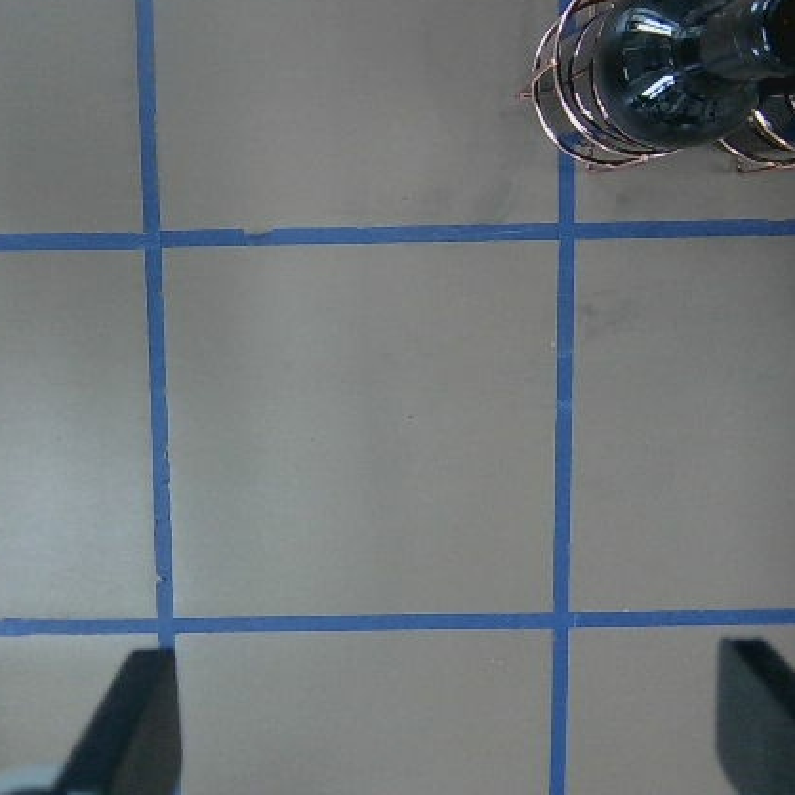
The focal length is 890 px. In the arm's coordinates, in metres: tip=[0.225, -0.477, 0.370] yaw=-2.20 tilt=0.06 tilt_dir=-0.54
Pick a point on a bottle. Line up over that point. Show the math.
Bottle: pixel (662, 71)
Where the gripper would land: (402, 403)
Offset right in the image: about 0.099 m
Offset up in the image: about 0.148 m
Image right, in the arm's axes = (cos(yaw), sin(yaw)) = (cos(-2.20), sin(-2.20)) = (-0.589, -0.808)
Image up, in the arm's axes = (-sin(yaw), cos(yaw)) = (0.808, -0.589)
Move = offset right * image right + offset up * image up = 0.099 * (-0.589, -0.808) + 0.148 * (0.808, -0.589) = (0.061, -0.167) m
Goal = tip + move = (0.225, -0.477) + (0.061, -0.167) = (0.286, -0.644) m
Length of the move = sqrt(0.061^2 + (-0.167)^2) = 0.178 m
Lined up already (within 0.02 m)? 0.178 >= 0.02, so no
